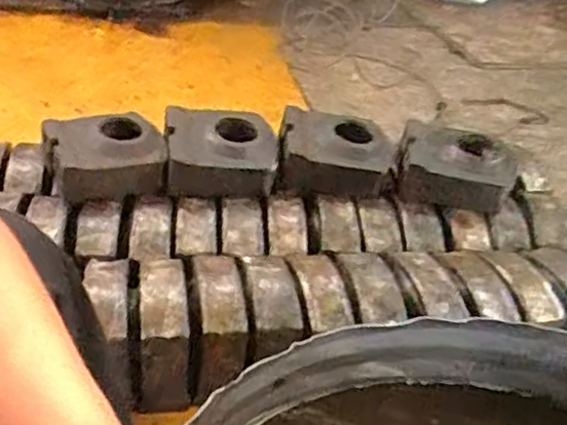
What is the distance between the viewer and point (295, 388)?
0.60m

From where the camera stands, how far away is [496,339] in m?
0.61

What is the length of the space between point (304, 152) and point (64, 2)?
153.3 cm

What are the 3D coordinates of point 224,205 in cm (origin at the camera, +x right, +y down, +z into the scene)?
(-10.0, -1.1, 111.6)

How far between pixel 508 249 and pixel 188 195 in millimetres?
533

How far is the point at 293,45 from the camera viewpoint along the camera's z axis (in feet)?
7.41

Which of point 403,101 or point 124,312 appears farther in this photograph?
point 403,101

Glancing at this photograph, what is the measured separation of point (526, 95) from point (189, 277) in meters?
1.43

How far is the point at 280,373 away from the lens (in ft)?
1.84

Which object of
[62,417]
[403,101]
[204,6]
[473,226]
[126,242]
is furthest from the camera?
[204,6]

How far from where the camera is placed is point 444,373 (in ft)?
2.10

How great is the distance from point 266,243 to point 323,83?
1.04 meters

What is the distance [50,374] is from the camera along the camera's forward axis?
0.33 meters

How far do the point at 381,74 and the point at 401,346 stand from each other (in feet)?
5.43

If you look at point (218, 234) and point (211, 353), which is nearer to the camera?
point (211, 353)

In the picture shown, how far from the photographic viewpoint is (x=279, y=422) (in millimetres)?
604

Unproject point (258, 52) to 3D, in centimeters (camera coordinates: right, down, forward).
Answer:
(-8.2, -48.9, 208.8)

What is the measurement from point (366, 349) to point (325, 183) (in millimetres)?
612

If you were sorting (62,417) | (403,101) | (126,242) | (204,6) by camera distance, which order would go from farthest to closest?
(204,6)
(403,101)
(126,242)
(62,417)

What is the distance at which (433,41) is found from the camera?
238.2 cm

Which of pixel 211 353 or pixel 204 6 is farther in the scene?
pixel 204 6

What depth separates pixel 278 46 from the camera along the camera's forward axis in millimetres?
2281

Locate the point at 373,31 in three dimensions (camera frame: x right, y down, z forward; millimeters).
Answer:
(282, -580, 2215)
